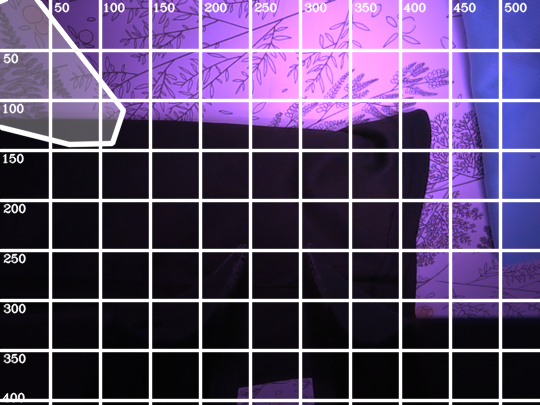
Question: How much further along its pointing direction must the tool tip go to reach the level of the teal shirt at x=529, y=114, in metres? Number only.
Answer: 0.077

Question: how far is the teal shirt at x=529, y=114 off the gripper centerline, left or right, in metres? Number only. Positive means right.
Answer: 0.129

